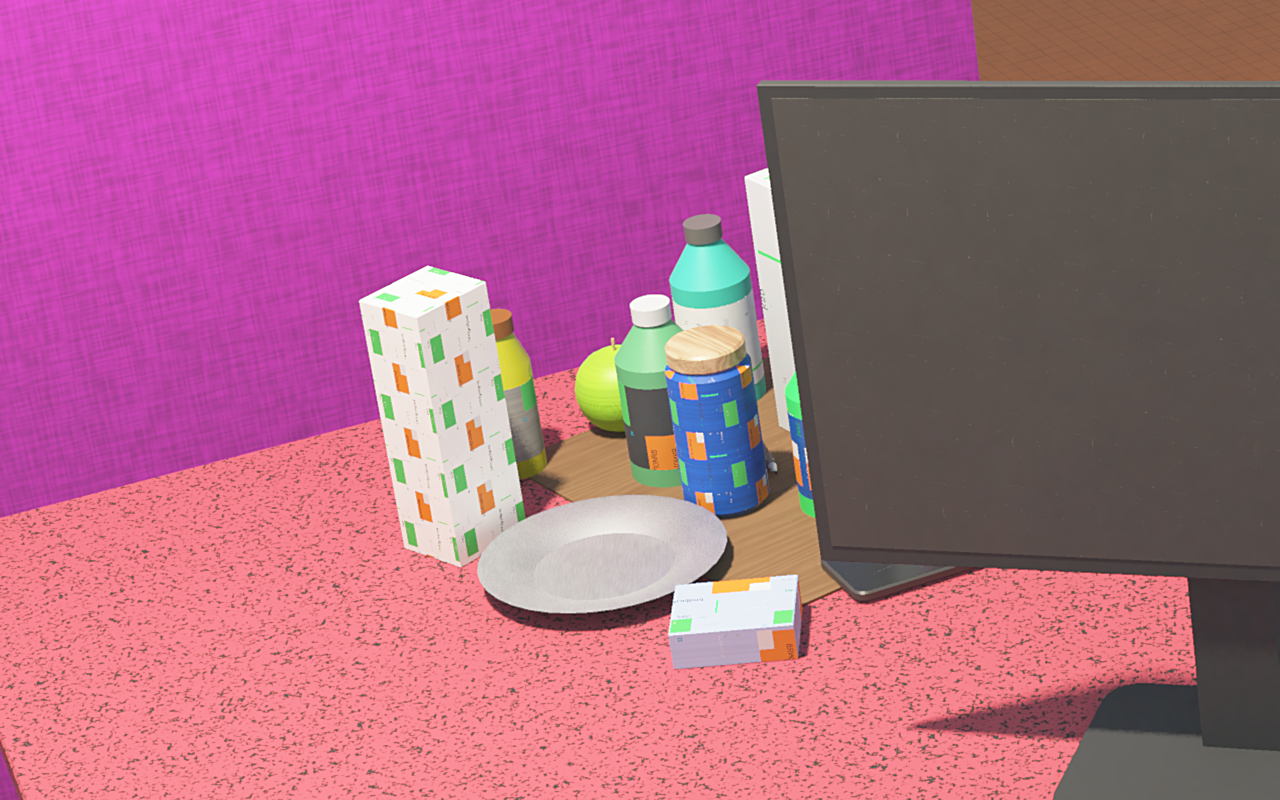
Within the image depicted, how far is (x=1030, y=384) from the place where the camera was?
2.574 meters

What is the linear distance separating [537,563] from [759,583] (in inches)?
8.08

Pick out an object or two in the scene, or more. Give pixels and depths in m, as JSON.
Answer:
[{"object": "box", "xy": [735, 622], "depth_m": 2.865}, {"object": "plate", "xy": [602, 553], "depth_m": 3.040}]

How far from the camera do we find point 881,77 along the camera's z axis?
11.717ft

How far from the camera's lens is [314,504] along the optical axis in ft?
10.506

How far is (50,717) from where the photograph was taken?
2.941 metres

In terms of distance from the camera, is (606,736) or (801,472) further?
(801,472)

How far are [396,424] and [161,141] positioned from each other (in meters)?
0.463

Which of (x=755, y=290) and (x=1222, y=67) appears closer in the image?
(x=755, y=290)

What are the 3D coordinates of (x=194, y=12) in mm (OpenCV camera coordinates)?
(-365, -318, 3358)

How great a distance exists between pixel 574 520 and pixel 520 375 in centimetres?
13.9

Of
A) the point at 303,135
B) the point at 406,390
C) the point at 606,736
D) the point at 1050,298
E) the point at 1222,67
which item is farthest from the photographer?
the point at 1222,67

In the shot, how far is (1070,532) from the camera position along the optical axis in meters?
2.612

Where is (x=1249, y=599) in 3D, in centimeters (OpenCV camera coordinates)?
(38.7, 12.7, 259.8)

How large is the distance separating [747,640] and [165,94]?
81.3 centimetres

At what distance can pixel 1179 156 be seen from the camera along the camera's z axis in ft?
8.098

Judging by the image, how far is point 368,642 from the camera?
9.769 ft

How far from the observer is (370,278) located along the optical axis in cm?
349.2
